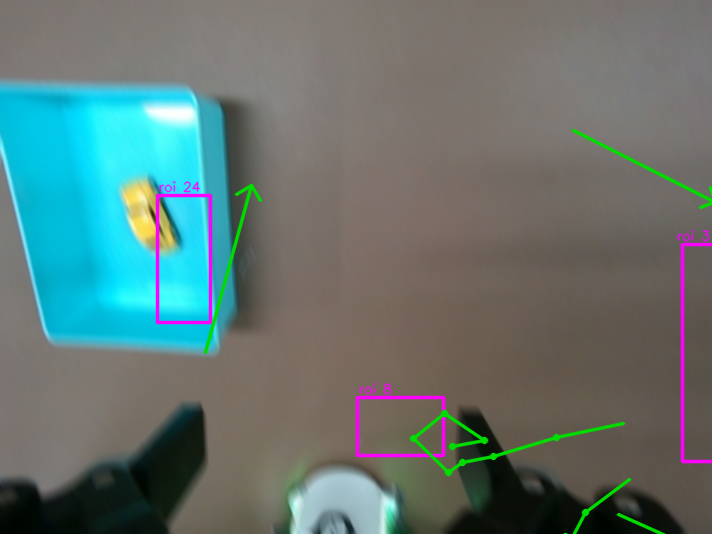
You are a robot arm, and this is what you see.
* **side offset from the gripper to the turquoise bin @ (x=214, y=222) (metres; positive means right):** -0.17
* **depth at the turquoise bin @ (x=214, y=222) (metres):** 0.54
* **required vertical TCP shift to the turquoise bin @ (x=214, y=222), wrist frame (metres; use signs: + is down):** -0.09
